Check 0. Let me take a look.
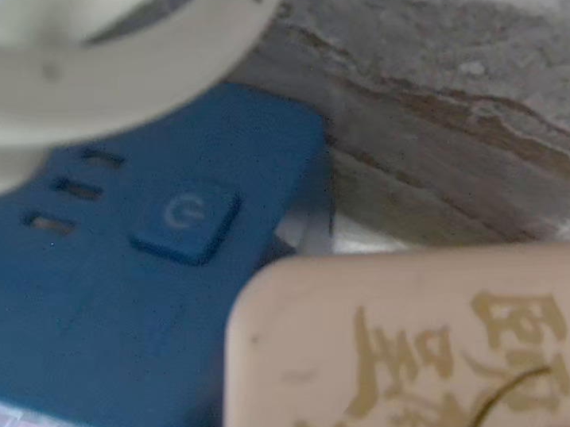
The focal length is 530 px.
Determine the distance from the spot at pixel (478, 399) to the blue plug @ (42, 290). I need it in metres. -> 0.062
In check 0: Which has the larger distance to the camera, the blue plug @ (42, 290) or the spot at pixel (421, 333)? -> blue plug @ (42, 290)
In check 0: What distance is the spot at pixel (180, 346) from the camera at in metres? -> 0.082
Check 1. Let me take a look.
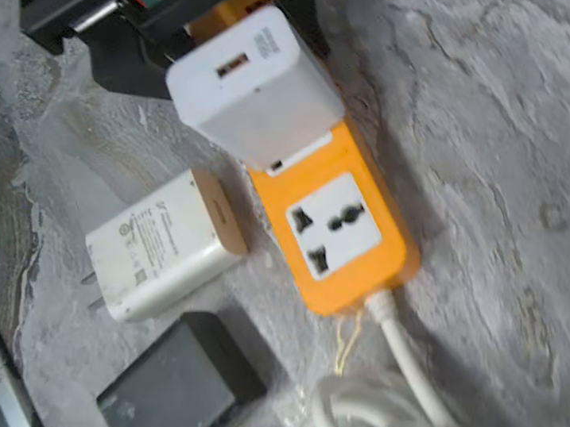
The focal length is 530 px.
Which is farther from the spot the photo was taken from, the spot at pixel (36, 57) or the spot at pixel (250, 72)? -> spot at pixel (36, 57)
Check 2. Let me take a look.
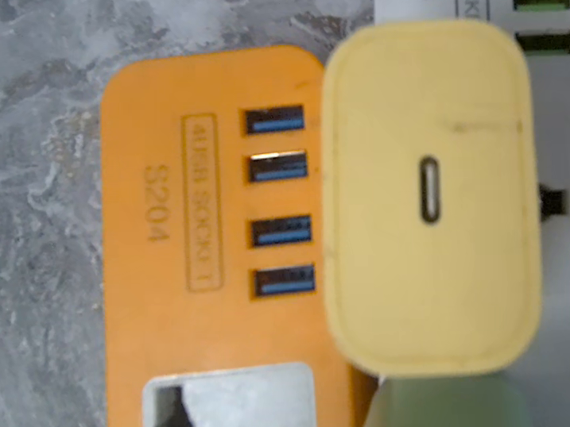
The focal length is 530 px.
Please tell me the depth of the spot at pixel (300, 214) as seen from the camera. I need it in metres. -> 0.116
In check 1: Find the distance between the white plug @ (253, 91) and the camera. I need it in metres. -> 0.203
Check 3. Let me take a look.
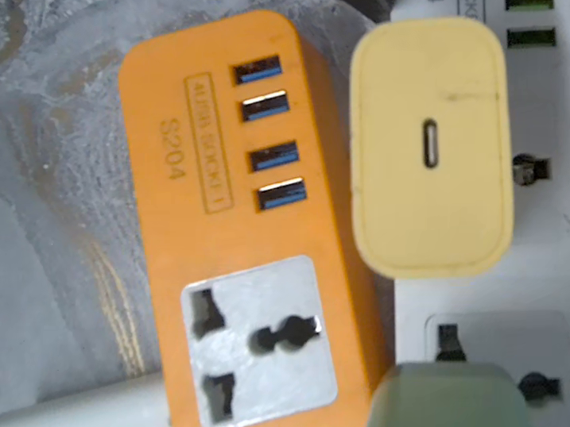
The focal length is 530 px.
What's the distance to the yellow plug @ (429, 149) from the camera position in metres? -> 0.090
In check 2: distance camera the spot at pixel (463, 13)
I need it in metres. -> 0.112
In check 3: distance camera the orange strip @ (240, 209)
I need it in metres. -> 0.143
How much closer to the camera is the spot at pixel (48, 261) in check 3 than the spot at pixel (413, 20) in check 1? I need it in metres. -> 0.081
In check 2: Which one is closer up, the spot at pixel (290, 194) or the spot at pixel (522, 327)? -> spot at pixel (522, 327)
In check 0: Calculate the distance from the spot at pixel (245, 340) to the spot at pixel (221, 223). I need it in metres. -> 0.023
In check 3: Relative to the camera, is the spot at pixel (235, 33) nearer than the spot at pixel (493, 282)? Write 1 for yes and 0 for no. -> 0
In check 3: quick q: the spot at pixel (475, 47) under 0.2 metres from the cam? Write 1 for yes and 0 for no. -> 1
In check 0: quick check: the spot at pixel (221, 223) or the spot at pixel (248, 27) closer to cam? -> spot at pixel (248, 27)
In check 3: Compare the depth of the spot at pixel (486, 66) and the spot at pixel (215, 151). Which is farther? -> spot at pixel (215, 151)
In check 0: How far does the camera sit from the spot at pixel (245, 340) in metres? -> 0.073
